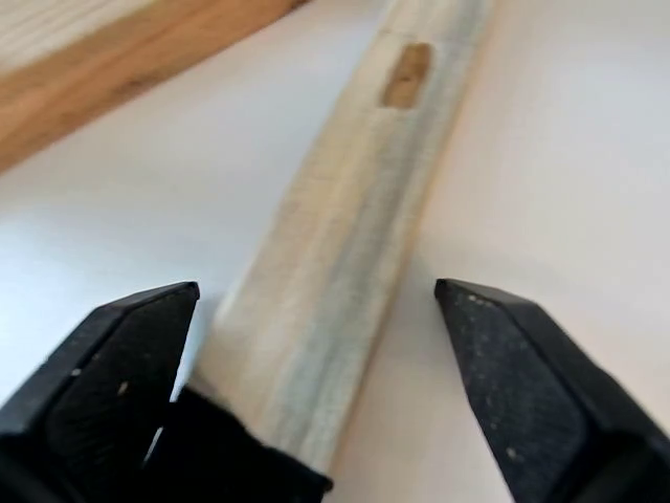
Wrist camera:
What's the camera's distance to the spot at (245, 370) in meters? Round it. Return JSON.
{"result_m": 0.08}
checking depth order, the spot at (519, 366) or the spot at (417, 174) nearer the camera? Return JSON.
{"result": "spot at (519, 366)"}
What depth does the camera see the spot at (375, 47) at in meters? Round it. Return JSON.
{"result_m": 0.13}
Which is at a greater distance from the camera, the spot at (300, 257) or the spot at (75, 377)? Return JSON.
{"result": "spot at (300, 257)"}
Compute the depth of the spot at (267, 241) in camera coordinates. Report lengths in meters. Round it. Return JSON.
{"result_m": 0.10}
Could you tell me how far apart the spot at (267, 241) and the spot at (375, 47) really are in meters? Round it. Return JSON.
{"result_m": 0.09}
